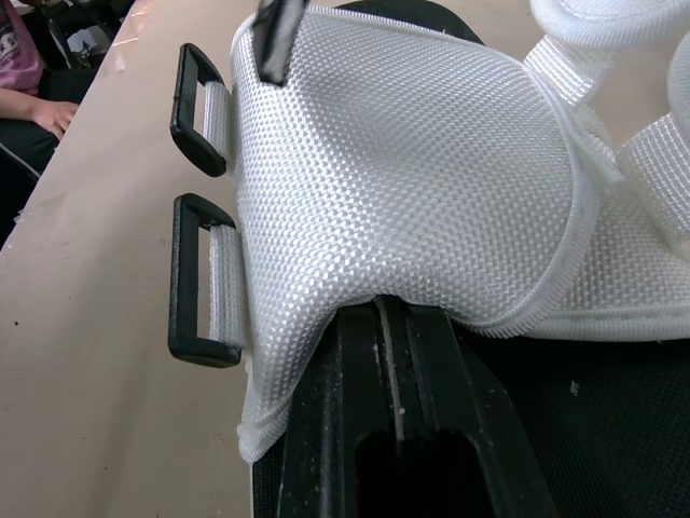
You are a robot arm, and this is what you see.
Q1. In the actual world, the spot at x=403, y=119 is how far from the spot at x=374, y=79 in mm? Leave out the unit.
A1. 15

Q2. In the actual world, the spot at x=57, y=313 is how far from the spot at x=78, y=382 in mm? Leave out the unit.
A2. 39

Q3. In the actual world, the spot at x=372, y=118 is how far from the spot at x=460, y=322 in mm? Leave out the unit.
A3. 46

